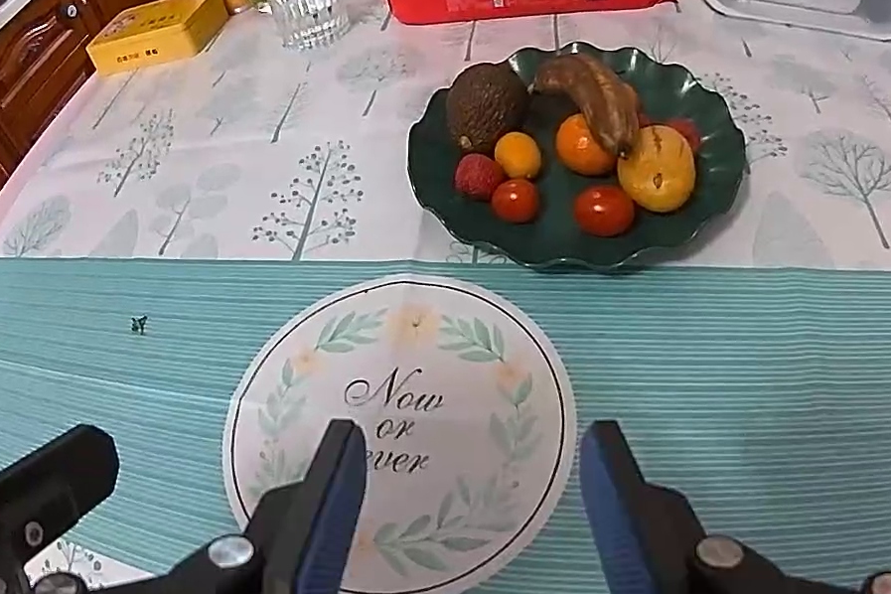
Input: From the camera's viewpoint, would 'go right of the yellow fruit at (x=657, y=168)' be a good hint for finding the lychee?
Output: no
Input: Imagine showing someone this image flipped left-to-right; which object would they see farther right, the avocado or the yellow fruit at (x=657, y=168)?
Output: the avocado
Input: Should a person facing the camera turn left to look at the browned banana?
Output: yes
